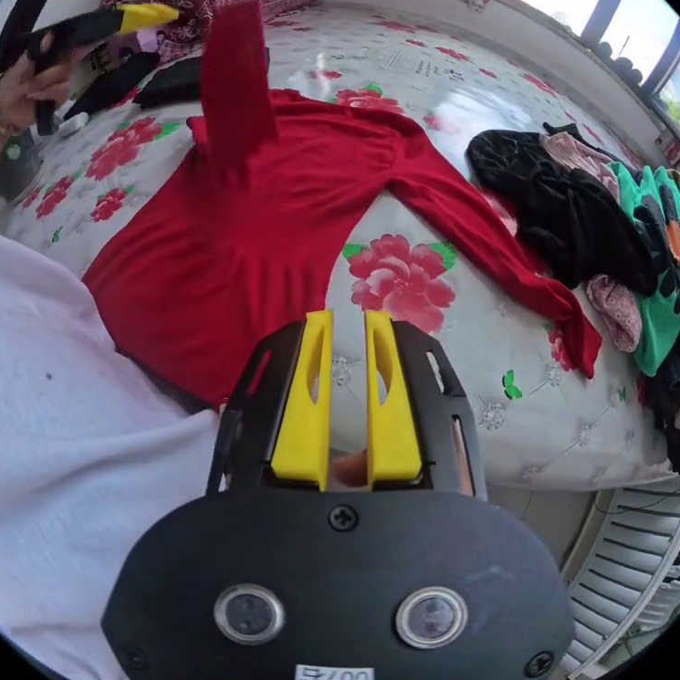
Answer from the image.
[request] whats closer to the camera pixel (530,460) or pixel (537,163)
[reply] pixel (530,460)
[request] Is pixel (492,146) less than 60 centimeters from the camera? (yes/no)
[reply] yes
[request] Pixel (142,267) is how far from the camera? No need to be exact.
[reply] ~25 centimeters
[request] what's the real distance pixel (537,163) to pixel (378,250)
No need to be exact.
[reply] ~35 centimeters
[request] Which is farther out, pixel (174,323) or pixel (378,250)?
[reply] pixel (378,250)
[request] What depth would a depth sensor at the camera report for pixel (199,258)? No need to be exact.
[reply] ~26 centimeters
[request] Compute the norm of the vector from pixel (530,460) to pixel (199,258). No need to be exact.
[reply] ~47 centimeters
